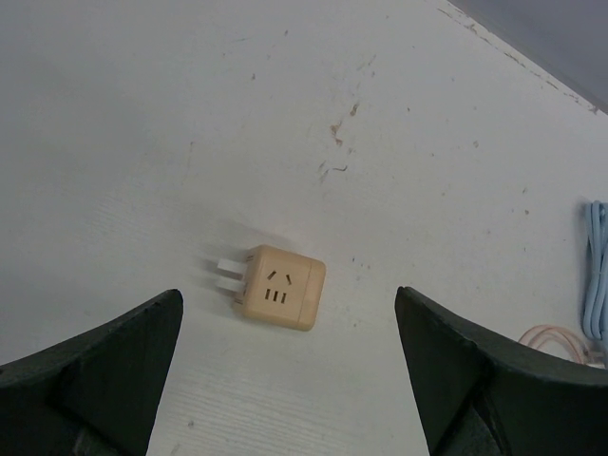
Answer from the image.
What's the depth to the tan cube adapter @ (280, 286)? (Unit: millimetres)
About 276 mm.
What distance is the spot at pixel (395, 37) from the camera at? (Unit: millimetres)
It's about 414 mm away.
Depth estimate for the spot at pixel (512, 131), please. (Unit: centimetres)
I'd estimate 46.0 cm.
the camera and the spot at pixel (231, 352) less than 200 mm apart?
Nope
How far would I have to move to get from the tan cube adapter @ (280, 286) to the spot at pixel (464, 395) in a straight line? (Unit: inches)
Estimated: 7.8 in.
